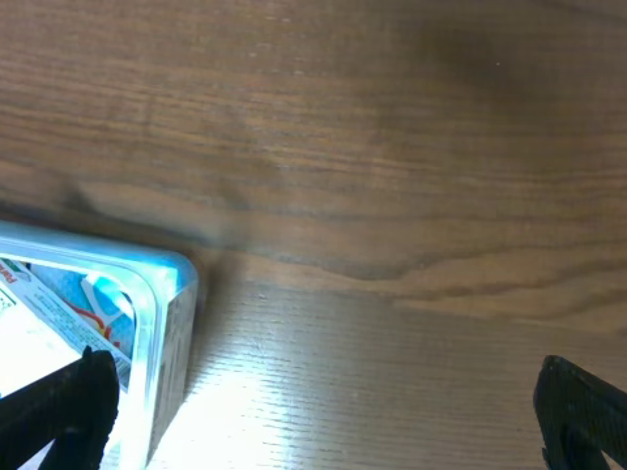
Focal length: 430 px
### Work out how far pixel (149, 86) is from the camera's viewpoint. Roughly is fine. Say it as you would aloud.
two hundred sixty-two millimetres

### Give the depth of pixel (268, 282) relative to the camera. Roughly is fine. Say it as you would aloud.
two hundred seventy millimetres

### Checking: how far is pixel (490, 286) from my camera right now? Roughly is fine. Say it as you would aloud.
two hundred sixty-five millimetres

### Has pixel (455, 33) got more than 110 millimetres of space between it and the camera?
yes

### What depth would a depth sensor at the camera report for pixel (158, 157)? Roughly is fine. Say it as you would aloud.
two hundred sixty-six millimetres

